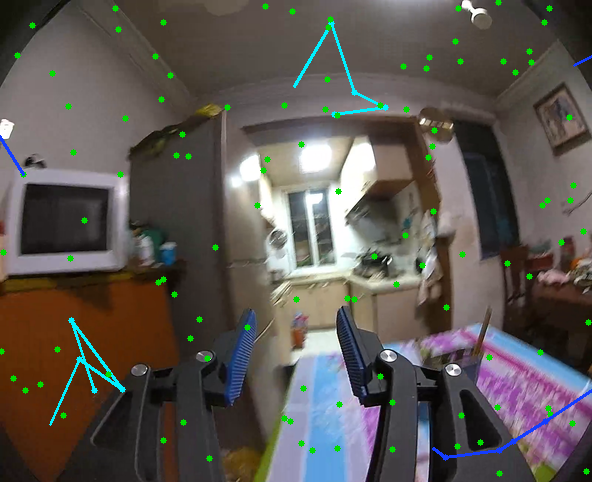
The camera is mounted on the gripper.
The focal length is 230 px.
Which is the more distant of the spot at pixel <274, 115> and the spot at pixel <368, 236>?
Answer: The spot at pixel <368, 236>.
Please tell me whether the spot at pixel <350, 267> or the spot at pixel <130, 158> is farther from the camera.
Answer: The spot at pixel <350, 267>.
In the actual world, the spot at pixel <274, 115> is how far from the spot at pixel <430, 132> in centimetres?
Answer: 128 cm.
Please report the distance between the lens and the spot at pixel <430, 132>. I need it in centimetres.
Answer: 145 cm.
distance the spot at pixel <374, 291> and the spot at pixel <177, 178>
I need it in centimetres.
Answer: 158 cm.
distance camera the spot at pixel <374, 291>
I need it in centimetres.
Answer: 174 cm.
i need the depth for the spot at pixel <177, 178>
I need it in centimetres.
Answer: 90 cm.
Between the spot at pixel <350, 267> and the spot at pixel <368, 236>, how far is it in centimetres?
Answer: 73 cm.
